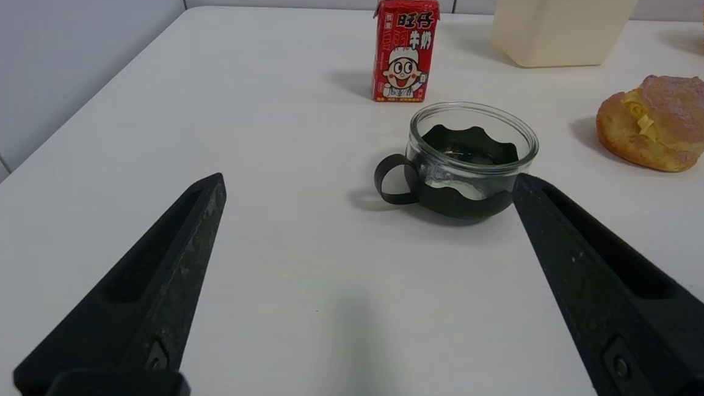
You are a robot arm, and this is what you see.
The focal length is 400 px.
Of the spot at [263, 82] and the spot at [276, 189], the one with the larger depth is the spot at [263, 82].
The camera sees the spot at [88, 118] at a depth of 32.9 cm.
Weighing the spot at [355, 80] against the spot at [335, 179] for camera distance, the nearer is the spot at [335, 179].
